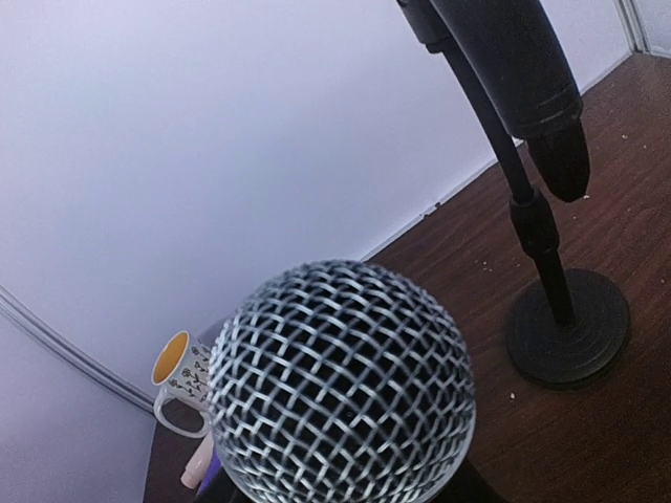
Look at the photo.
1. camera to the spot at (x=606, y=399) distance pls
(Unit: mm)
Roughly 190 mm
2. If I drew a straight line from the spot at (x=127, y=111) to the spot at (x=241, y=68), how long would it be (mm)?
Roughly 161 mm
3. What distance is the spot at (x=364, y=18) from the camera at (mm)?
Roughly 374 mm
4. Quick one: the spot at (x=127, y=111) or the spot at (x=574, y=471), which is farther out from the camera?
The spot at (x=127, y=111)
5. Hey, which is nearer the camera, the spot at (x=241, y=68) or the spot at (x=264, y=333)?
The spot at (x=264, y=333)
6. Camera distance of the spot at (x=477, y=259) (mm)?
Roughly 373 mm
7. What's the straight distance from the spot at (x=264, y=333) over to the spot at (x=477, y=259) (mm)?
Roughly 350 mm
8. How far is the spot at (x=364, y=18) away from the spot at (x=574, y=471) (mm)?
Roughly 497 mm
